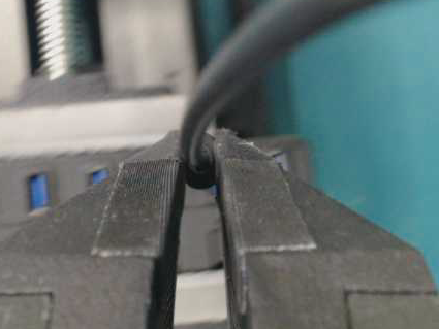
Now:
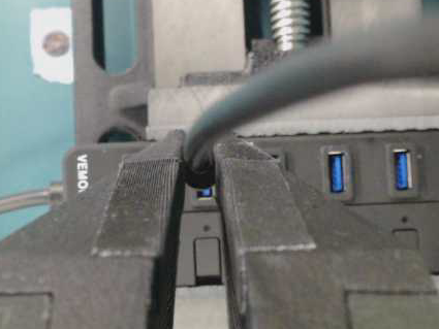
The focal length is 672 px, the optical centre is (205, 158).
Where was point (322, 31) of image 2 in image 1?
[105, 57]
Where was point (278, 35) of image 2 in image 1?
[48, 65]
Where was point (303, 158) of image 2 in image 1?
[67, 174]
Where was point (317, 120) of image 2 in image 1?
[81, 139]
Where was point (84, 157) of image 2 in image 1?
out of view
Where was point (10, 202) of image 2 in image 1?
out of view
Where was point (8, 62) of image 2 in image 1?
out of view
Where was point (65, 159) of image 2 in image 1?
out of view
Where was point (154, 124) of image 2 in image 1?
out of view
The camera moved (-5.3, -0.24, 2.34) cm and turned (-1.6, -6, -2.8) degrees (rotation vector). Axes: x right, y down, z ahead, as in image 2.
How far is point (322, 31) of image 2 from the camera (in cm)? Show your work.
Match in image 1: (105, 57)
Lens distortion: small
Corrected for the turn = (105, 57) rotated by (1.6, 6, 2.8) degrees = (181, 36)
Disparity in x = 181 − 322 = -141 px
Pixels from centre = 181 − 205 = -24 px
Depth = (focal length × move right − pixels from centre × move ahead) / disparity = (672 × (-5.3) − (-24) × 2.34) / (-141) = (-3561.6 − (-56.16)) / (-141) = -3505.44 / (-141) = 24.9 cm
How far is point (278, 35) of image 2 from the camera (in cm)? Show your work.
Match in image 1: (48, 65)
Lens distortion: small
Corrected for the turn = (48, 65) rotated by (1.6, 6, 2.8) degrees = (125, 42)
Disparity in x = 125 − 278 = -153 px
Pixels from centre = 125 − 205 = -80 px
Depth = (focal length × move right − pixels from centre × move ahead) / disparity = (672 × (-5.3) − (-80) × 2.34) / (-153) = (-3561.6 − (-187.2)) / (-153) = -3374.4 / (-153) = 22.1 cm
